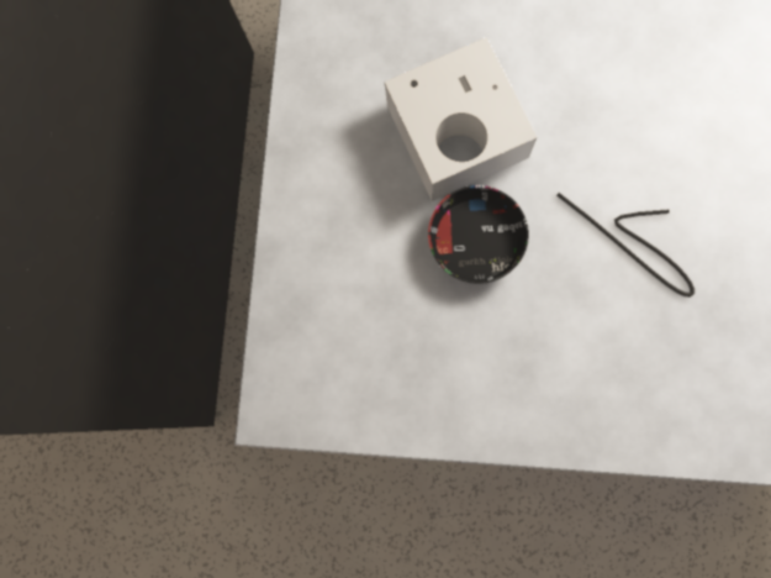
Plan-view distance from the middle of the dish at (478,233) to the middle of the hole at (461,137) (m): 0.09
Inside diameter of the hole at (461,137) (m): 0.05
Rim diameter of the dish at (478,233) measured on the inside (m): 0.10
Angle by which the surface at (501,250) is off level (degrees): 0
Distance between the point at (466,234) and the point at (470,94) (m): 0.14
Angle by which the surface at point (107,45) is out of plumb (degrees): 0
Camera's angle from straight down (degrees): 10
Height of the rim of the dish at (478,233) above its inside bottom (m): 0.02
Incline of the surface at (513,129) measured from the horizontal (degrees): 0
